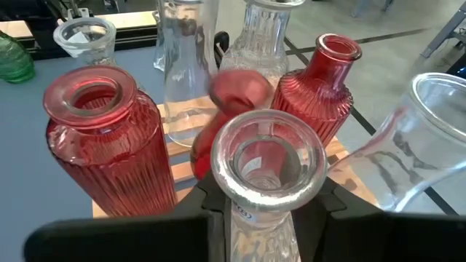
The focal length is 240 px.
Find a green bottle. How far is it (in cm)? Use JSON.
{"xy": [17, 64], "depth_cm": 46.9}
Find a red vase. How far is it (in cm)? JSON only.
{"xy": [105, 141], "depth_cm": 10.0}
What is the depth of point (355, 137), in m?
1.596
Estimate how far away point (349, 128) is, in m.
1.638
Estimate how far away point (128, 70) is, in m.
0.553
